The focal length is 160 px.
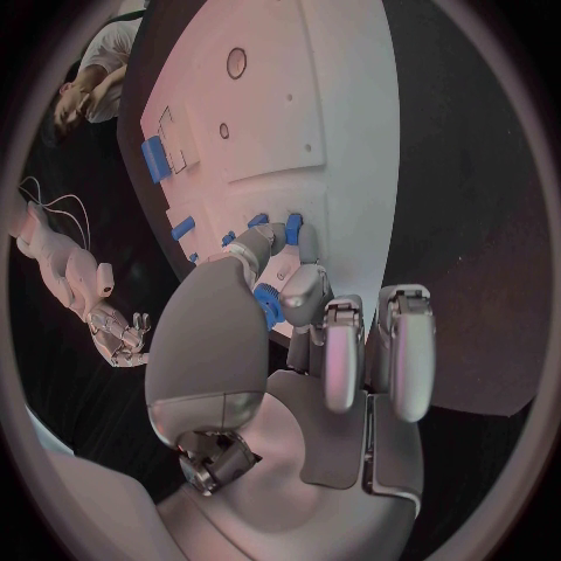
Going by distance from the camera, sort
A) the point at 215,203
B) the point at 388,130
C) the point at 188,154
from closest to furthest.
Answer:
the point at 388,130 → the point at 188,154 → the point at 215,203

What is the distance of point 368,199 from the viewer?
0.320 feet

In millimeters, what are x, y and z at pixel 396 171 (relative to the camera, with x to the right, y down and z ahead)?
(74, -57, 77)

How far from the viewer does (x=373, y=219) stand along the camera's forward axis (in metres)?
0.10

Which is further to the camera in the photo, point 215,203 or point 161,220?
point 161,220

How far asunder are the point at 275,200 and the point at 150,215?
0.55 metres

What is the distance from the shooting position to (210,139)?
0.419 feet

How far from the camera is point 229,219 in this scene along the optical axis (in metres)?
0.19

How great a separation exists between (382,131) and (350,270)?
98 mm

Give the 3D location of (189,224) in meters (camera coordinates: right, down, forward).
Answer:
(-0.145, -0.070, 0.214)

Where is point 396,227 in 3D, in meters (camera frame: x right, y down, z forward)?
(0.086, -0.033, 0.098)

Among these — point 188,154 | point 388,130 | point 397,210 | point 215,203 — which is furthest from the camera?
point 215,203

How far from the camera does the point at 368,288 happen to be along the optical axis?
139 millimetres

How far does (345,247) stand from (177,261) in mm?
556

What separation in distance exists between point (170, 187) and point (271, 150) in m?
0.24

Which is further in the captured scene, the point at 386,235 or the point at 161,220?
the point at 161,220

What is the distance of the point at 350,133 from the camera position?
7.9 centimetres

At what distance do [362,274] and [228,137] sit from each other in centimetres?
16.1

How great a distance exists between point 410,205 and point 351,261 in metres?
0.06

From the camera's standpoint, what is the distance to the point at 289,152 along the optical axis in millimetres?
101

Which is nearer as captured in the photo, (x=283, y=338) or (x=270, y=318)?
(x=270, y=318)

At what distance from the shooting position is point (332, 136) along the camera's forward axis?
0.09m

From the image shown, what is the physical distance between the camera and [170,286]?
3.185 feet
